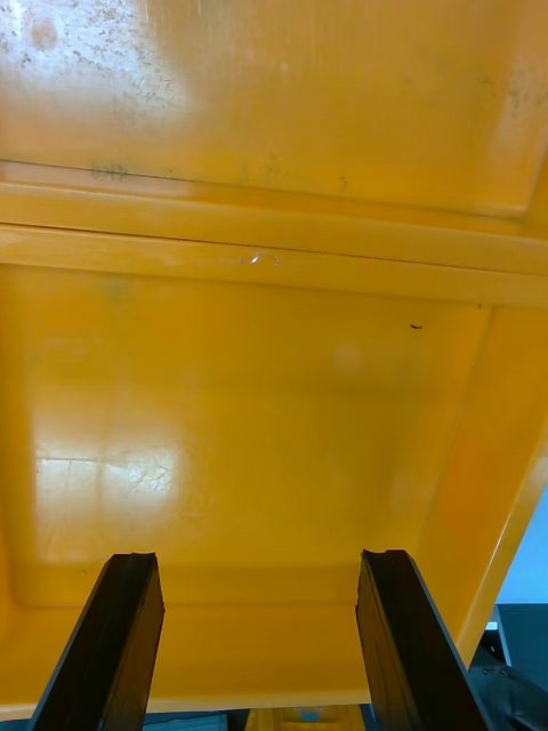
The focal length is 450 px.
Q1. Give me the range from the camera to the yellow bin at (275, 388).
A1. It's about 28.0 cm away.

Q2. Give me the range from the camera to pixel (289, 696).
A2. It's about 30.1 cm away.

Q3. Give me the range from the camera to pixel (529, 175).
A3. It's about 24.3 cm away.

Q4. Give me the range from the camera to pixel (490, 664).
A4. It's about 60.9 cm away.

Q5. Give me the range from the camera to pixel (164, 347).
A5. It's about 26.2 cm away.

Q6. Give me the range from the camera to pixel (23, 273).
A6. It's about 23.7 cm away.

